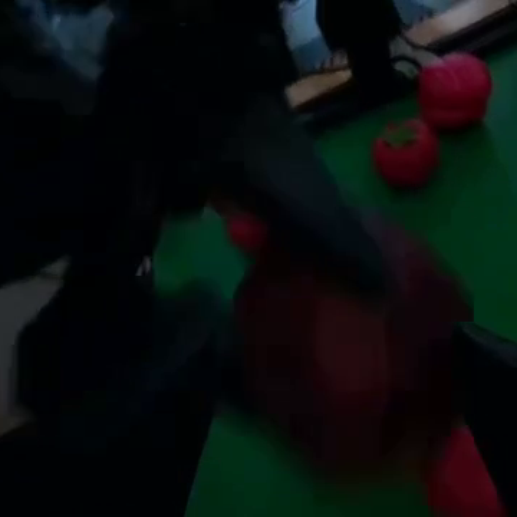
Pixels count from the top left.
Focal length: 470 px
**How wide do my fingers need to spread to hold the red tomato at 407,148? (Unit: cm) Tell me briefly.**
The width across the red tomato at 407,148 works out to 6.3 cm.

